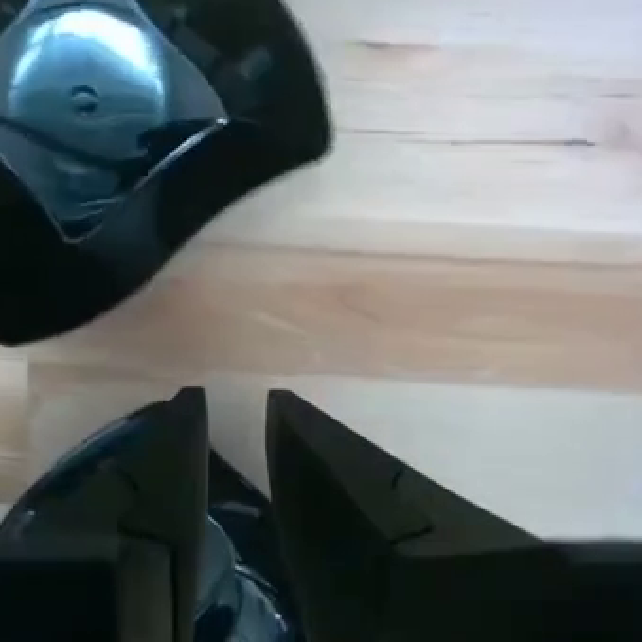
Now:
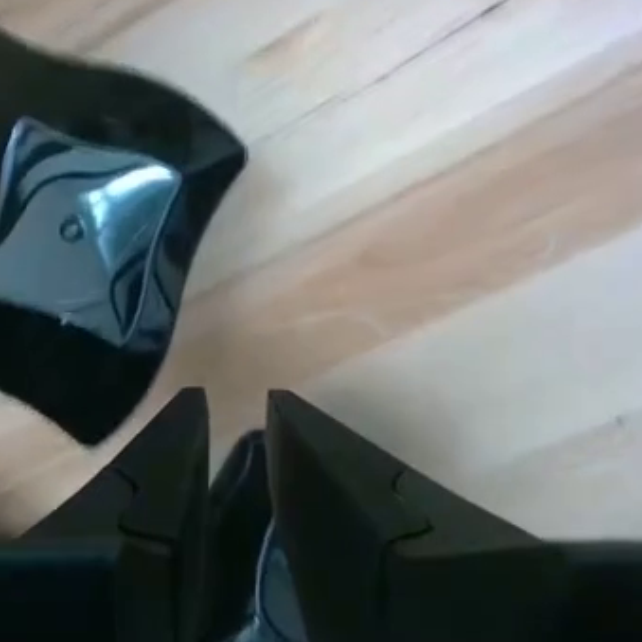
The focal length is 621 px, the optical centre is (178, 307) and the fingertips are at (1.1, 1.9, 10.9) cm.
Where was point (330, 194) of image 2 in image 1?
[347, 217]
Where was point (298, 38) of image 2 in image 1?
[407, 55]
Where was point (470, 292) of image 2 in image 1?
[407, 371]
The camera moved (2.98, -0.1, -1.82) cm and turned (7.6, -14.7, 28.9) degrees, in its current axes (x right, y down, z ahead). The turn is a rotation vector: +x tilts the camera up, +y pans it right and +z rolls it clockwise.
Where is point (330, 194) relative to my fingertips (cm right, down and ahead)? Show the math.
Match in image 1: (347, 217)
Lens distortion: small
With the camera's turn undone = (347, 217) rotated by (-7.6, 14.7, -28.9) degrees = (471, 175)
Parallax in x = 471 - 330 = 141 px
Pixels from centre = 471 - 178 = 293 px
Depth = (focal length * move right - pixels from centre * move ahead) / parallax = (621 * 2.98 - 293 * (-1.82)) / 141 = (1850.58 - (-533.26)) / 141 = 2383.84 / 141 = 16.9 cm
Right of the camera = (x - centre x) * depth / focal length = (330 - 178) * 16.9 / 621 = 4.1 cm
Down from the camera = (y - centre y) * depth / focal length = (194 - 307) * 16.9 / 621 = -3.1 cm
Offset = (right, down, depth) - fingertips = (4.1, -3.1, 16.9) - (1.1, 1.9, 10.9) = (3.0, -5.0, 6.0) cm
Between the fingers? no
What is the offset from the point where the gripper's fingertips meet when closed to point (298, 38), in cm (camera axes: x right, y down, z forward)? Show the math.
Match in image 1: (407, 55)
Lens distortion: small
With the camera's turn undone = (407, 55) rotated by (-7.6, 14.7, -28.9) degrees = (437, 1)
Parallax in x = 437 - 298 = 139 px
Pixels from centre = 437 - 178 = 259 px
Depth = (focal length * move right - pixels from centre * move ahead) / parallax = (621 * 2.98 - 259 * (-1.82)) / 139 = (1850.58 - (-471.38)) / 139 = 2321.96 / 139 = 16.7 cm
Right of the camera = (x - centre x) * depth / focal length = (298 - 178) * 16.7 / 621 = 3.2 cm
Down from the camera = (y - centre y) * depth / focal length = (38 - 307) * 16.7 / 621 = -7.2 cm
Offset = (right, down, depth) - fingertips = (3.2, -7.2, 16.7) - (1.1, 1.9, 10.9) = (2.1, -9.1, 5.8) cm
Between the fingers? no
